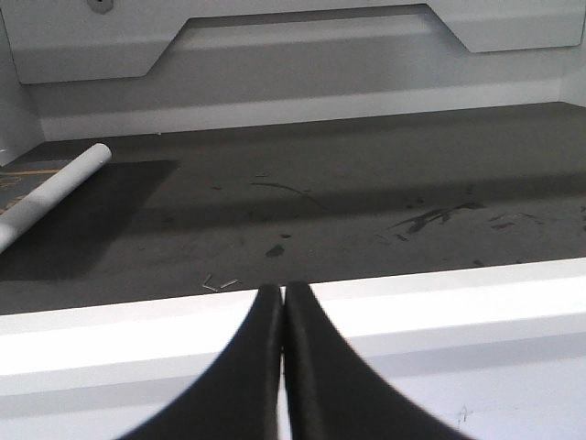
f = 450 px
Prompt: quick check: the spot at pixel 168,331 or the spot at pixel 352,192 closer to cam?
Response: The spot at pixel 168,331.

Prompt: Is the spot at pixel 551,81 nearer the camera than the spot at pixel 143,247, or is it the reverse?
Response: The spot at pixel 143,247.

Prompt: What is the distance between the camera and the spot at pixel 132,254?
Response: 480 millimetres.

Prompt: What's the depth of the spot at pixel 537,15 in this frame?
Response: 981 millimetres.

Prompt: Estimate the distance between the camera and the spot at pixel 413,98.
Response: 1051 millimetres.

Prompt: Estimate, in the real 3D scene, the distance from the spot at pixel 168,331 to the spot at pixel 413,98.
Response: 884 millimetres.

